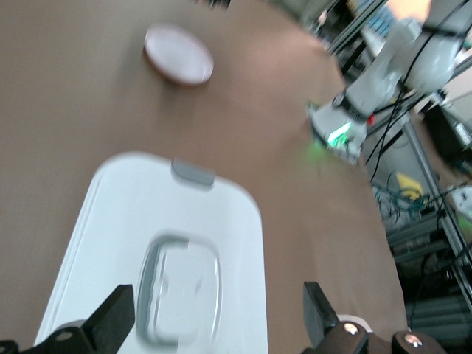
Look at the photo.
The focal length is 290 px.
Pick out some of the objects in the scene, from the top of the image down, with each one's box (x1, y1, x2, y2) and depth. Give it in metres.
1. white oval dish: [145, 24, 214, 85]; 0.761 m
2. white plastic container: [36, 153, 268, 354]; 0.358 m

